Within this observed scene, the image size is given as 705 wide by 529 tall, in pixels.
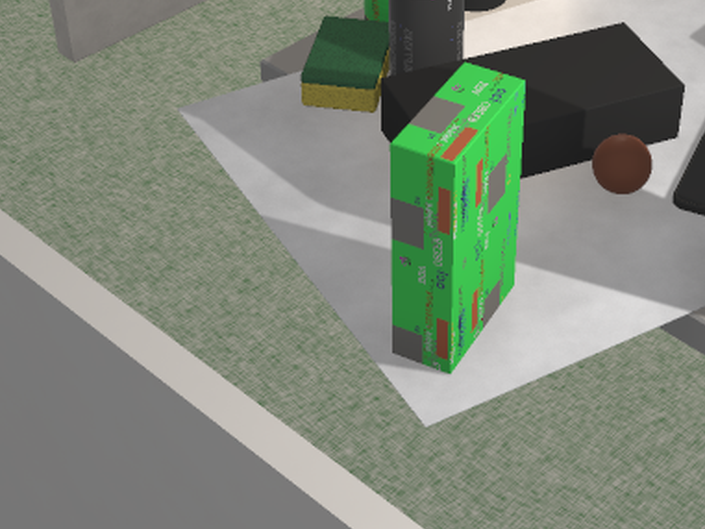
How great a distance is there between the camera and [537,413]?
7.201 feet

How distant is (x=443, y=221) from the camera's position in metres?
0.860

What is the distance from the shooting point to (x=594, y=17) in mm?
1244

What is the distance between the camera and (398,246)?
0.892 metres

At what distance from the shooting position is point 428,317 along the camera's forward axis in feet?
3.006

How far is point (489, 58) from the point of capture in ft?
3.656

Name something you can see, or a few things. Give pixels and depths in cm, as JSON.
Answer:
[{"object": "box", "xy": [456, 215], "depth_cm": 85.7}]

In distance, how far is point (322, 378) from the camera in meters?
2.263

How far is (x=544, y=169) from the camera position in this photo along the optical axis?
108.5cm
